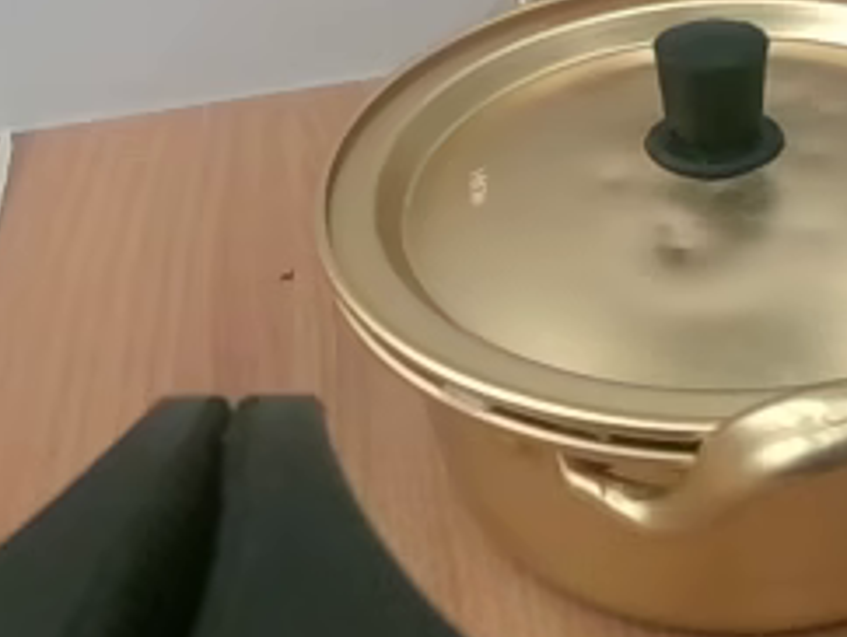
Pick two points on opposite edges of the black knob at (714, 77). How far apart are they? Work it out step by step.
Actual size ~ 3.3 cm
Endpoints: (714, 19), (714, 180)
Size in pixels = 180 - 19 = 161 px
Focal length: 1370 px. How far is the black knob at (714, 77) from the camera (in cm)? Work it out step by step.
Distance from the camera = focal length * actual size / size in pixels = 1370 * 3.3 / 161 = 28.1 cm
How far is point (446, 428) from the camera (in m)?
0.276
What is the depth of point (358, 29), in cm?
49.9
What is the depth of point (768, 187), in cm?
27.2
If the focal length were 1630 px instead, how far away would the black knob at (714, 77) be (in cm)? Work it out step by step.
Distance from the camera = focal length * actual size / size in pixels = 1630 * 3.3 / 161 = 33.4 cm
